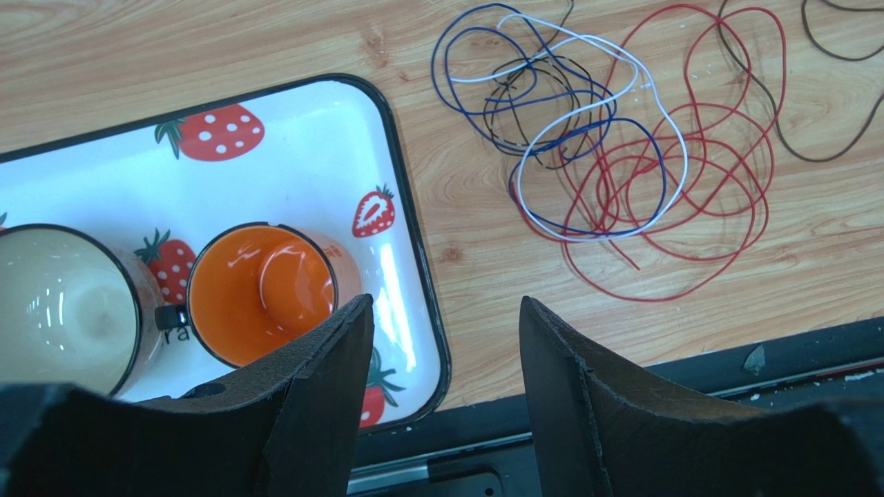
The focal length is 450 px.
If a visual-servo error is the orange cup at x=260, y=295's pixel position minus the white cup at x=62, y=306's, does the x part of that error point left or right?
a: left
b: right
b
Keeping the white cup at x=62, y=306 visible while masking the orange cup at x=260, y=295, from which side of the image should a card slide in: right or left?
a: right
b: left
a
